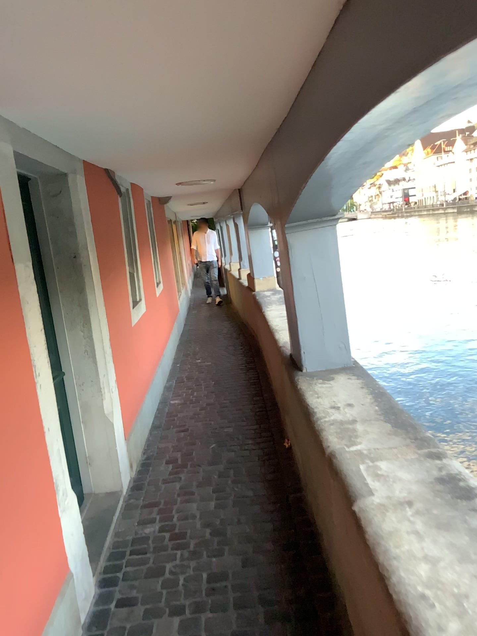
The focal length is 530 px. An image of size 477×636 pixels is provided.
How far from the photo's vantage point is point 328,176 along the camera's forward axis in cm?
209

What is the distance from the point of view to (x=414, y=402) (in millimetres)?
2365

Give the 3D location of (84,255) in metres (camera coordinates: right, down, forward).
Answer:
(-0.87, -0.32, 3.01)

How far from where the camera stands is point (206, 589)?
224cm

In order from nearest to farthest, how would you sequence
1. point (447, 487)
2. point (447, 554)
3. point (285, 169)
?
point (447, 554), point (447, 487), point (285, 169)

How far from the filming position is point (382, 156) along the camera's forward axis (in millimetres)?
1751

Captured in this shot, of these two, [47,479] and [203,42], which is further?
[47,479]

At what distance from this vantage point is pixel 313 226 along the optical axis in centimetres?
294

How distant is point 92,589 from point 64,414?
753 mm

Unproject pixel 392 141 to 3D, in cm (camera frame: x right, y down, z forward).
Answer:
(46, -50, 157)

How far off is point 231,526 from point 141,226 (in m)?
2.96

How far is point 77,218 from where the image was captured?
9.71 ft

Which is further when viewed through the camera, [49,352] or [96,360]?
[96,360]

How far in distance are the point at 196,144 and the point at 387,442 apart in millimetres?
1824

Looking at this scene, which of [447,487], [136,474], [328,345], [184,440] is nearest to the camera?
[447,487]

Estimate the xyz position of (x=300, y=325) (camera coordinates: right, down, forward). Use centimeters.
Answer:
(36, 8, 301)

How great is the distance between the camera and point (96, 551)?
2.56 m

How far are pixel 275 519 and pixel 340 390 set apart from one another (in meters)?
0.76

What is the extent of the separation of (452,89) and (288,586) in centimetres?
197

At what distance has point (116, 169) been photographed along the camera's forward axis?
3.62m

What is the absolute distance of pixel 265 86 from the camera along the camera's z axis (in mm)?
1812

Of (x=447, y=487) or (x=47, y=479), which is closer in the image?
(x=447, y=487)

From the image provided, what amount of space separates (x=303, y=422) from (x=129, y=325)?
209 centimetres
